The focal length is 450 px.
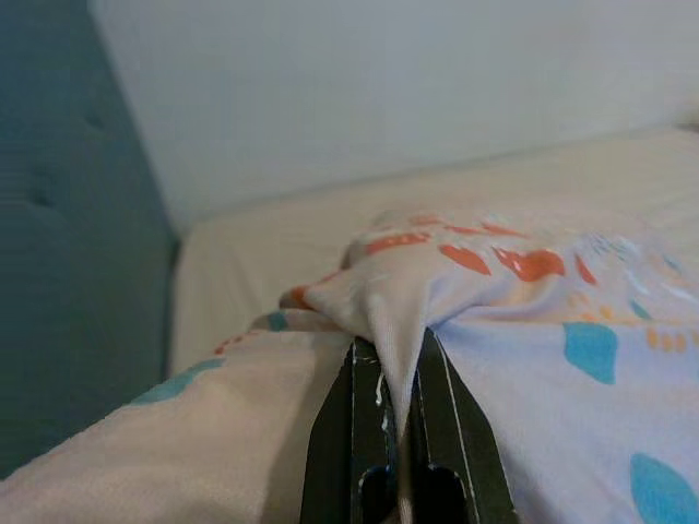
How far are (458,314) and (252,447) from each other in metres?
0.06

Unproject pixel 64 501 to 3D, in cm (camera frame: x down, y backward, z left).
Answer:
(4.5, -8.1, 5.3)

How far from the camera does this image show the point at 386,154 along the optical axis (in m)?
0.92

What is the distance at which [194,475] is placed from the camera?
0.09m

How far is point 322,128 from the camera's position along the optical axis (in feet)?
2.86

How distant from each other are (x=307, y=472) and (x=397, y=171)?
35.39 inches

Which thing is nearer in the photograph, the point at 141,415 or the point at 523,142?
the point at 141,415

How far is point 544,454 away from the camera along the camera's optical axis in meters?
0.09

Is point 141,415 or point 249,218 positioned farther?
point 249,218

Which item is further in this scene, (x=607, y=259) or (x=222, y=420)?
(x=607, y=259)

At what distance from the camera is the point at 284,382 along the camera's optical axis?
0.10 metres

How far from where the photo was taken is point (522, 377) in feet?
0.36

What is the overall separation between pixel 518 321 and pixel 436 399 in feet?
0.16

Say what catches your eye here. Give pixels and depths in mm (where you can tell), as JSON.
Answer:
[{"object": "dark blue padded headboard", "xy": [66, 273]}, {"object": "pillow", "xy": [481, 295], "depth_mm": 117}]

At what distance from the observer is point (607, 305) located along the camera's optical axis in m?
0.16

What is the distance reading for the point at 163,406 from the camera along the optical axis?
0.378 feet

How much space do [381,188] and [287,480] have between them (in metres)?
0.87

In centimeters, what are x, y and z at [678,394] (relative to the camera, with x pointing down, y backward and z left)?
(3.8, -12.3, -9.2)
